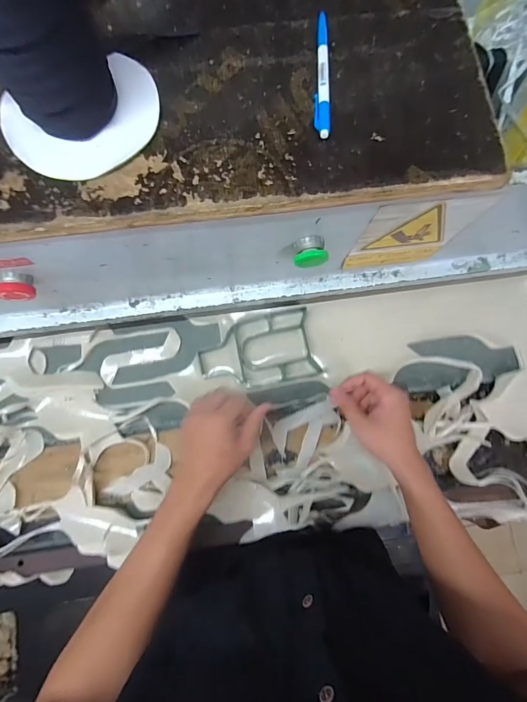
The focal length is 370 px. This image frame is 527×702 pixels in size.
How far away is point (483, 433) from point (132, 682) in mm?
554

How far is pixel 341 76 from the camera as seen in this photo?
0.34 m

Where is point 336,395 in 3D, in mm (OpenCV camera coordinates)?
(98, 60, 491)

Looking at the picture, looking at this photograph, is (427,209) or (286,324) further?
(286,324)

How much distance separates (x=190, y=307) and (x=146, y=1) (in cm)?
32.6

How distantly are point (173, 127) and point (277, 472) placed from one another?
472 mm

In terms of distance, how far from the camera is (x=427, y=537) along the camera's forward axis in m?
0.43

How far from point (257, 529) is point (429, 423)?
0.31m

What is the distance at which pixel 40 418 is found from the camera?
1.878 ft

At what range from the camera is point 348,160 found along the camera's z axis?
324mm

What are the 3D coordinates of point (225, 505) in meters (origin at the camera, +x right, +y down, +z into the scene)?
(-0.055, 0.225, 0.535)

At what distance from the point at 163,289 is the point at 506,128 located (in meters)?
0.46

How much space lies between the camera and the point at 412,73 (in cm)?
34.5

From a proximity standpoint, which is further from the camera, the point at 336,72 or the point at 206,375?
the point at 206,375

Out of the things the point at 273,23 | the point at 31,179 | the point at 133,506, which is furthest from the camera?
the point at 133,506

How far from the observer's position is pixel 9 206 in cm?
31.3

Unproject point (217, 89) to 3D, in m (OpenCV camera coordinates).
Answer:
(-0.043, -0.242, 0.340)

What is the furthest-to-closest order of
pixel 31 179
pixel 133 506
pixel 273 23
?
pixel 133 506
pixel 273 23
pixel 31 179

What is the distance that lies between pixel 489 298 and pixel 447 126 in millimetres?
367

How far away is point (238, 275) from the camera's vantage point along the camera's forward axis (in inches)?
21.07

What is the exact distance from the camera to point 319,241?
15.83 inches

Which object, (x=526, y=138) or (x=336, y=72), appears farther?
(x=526, y=138)

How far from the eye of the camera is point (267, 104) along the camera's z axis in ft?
1.10
